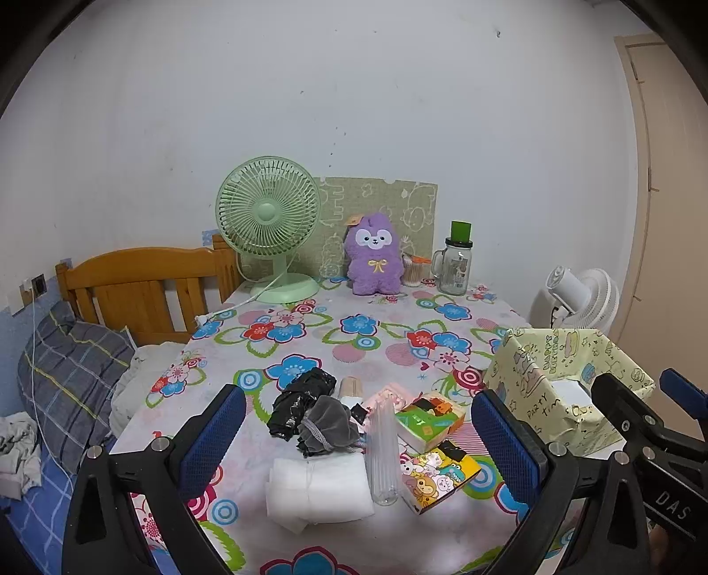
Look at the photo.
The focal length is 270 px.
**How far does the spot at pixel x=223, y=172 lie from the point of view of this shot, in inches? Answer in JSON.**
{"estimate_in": 25.0}

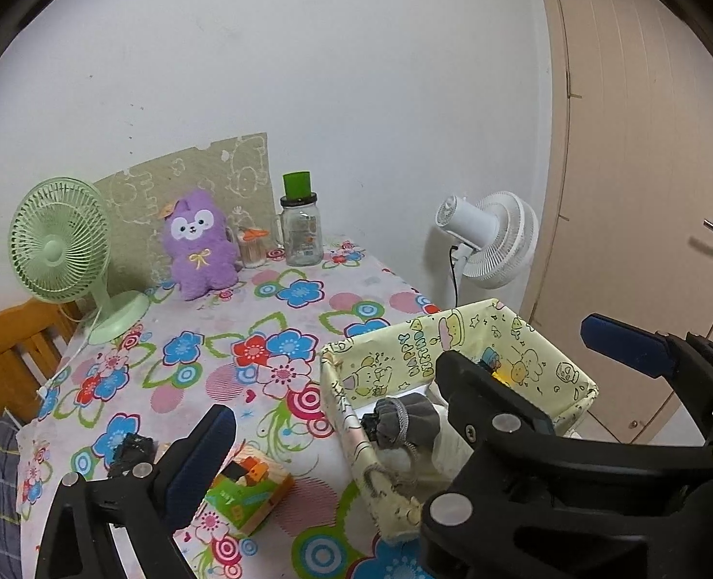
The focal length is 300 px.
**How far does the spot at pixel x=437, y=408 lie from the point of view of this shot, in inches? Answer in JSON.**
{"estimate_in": 10.4}

